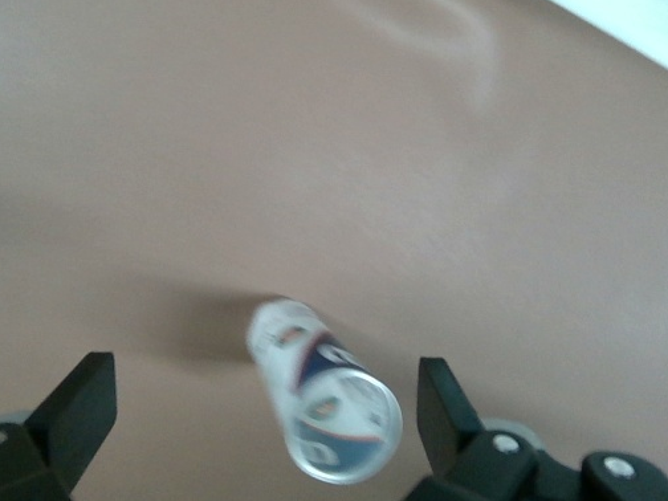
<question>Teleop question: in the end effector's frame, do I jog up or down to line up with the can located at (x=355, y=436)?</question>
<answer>down</answer>
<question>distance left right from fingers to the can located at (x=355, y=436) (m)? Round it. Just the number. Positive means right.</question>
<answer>0.05</answer>
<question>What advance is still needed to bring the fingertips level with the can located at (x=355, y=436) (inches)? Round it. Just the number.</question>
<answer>6</answer>
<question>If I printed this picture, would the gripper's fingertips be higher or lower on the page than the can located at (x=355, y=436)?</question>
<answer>higher</answer>
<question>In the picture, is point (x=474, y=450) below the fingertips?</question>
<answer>yes</answer>
